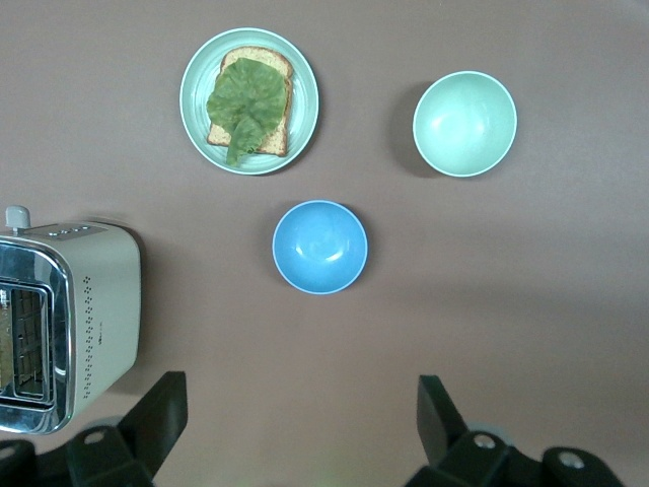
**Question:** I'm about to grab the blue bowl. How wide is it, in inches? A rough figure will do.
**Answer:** 5 in.

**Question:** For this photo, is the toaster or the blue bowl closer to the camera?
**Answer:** The toaster.

